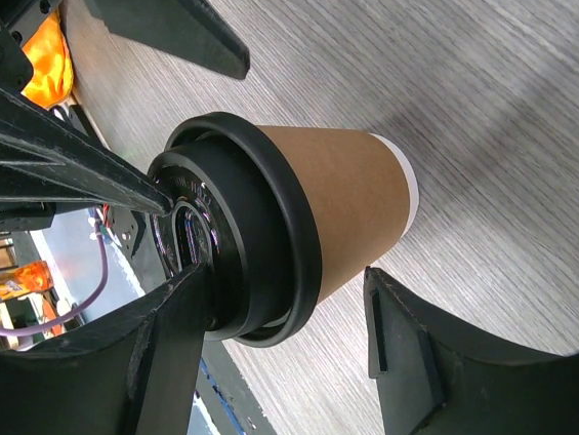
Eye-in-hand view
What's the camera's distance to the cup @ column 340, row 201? 14.0cm
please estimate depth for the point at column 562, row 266 15.3cm
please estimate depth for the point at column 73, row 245 68.4cm
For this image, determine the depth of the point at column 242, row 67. 16.8cm
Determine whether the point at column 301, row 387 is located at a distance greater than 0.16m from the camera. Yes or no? yes
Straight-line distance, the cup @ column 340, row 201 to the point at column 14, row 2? 15.3cm
